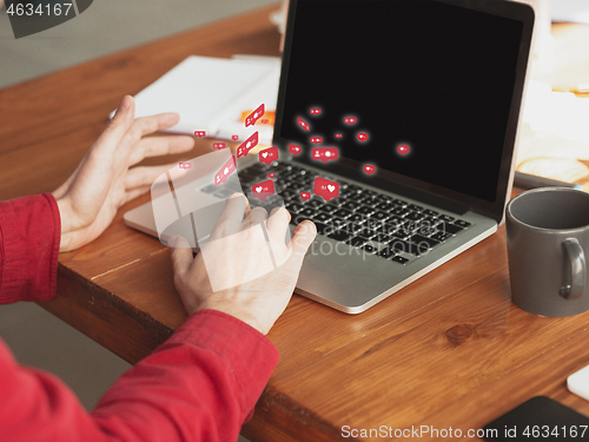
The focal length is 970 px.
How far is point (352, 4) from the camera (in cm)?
103.8
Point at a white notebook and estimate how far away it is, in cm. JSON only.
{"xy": [214, 96], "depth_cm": 129.4}
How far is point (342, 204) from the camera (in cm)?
100.3
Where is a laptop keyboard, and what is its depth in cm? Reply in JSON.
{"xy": [353, 213], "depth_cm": 98.4}
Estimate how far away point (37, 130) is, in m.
1.261
